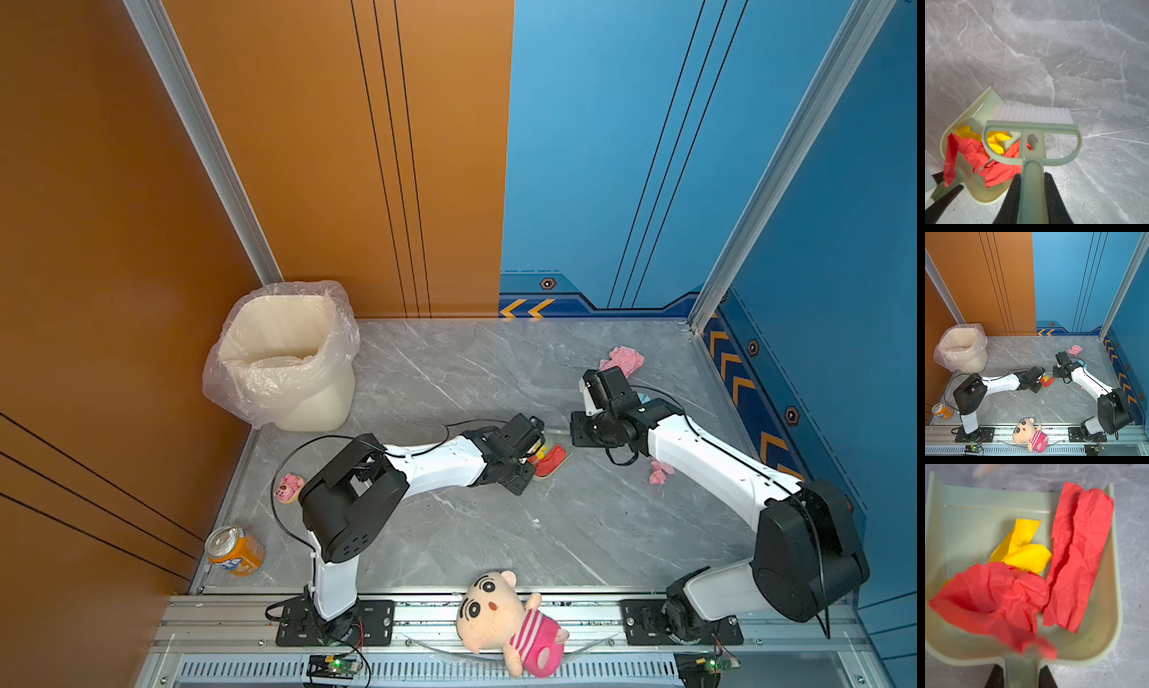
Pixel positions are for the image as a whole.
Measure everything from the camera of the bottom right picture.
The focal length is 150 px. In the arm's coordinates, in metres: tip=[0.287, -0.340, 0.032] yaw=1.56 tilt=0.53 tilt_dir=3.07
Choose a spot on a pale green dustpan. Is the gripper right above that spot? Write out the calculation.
Pale green dustpan: pixel (964, 545)
Where the gripper would land: (1019, 665)
Gap right in the picture ≈ -0.041 m
Gap up in the picture ≈ 0.078 m
Picture right, in the arm's axes = (cos(yaw), sin(yaw)) = (cos(1.56), sin(1.56)) = (0.011, 1.000)
Picture up, in the arm's axes = (-sin(yaw), cos(yaw)) = (-1.000, 0.011)
Move = gap right × picture right + gap up × picture up = -0.041 × (0.011, 1.000) + 0.078 × (-1.000, 0.011) = (-0.078, -0.040) m
Goal = tip + move = (0.287, -0.340) + (-0.078, -0.040) = (0.209, -0.380) m
Length of the move = √((-0.078)² + (-0.040)²) = 0.088 m
Lined up (within 0.02 m)? 0.088 ≥ 0.02, so no
